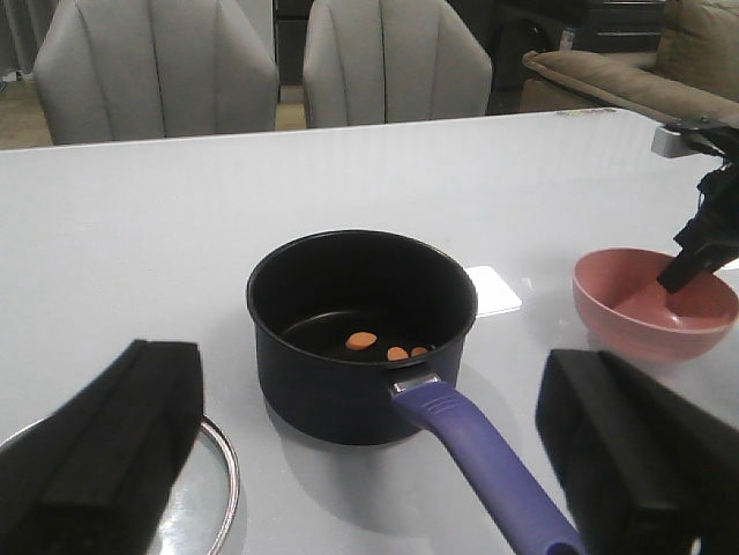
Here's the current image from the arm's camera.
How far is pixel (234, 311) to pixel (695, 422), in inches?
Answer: 18.9 inches.
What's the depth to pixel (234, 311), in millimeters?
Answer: 525 millimeters.
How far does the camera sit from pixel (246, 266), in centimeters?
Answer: 59.0 centimeters.
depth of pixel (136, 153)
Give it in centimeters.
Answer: 82.6 centimeters.
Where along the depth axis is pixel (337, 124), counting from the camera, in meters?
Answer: 1.349 meters.
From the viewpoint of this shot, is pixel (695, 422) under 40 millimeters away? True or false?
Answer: False.
